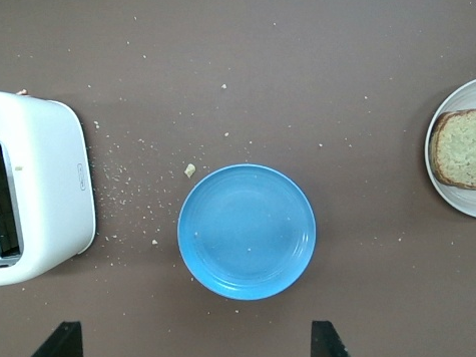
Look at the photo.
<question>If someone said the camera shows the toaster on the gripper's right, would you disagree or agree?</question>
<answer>disagree</answer>
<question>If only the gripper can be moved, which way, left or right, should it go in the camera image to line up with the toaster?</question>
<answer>left</answer>
